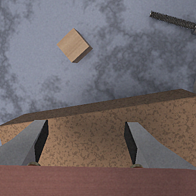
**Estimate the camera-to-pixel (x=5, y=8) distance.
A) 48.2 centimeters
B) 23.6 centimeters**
B)

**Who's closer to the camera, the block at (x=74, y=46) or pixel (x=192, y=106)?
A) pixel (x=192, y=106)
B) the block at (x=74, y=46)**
A)

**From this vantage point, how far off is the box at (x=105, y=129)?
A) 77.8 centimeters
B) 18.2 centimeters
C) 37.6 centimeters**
B)

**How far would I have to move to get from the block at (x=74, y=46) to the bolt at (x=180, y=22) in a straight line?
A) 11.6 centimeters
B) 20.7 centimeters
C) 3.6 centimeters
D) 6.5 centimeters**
A)

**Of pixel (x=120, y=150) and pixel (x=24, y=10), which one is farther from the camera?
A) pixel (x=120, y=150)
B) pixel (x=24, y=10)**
B)

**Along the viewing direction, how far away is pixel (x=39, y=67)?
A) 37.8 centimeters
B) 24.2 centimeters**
B)

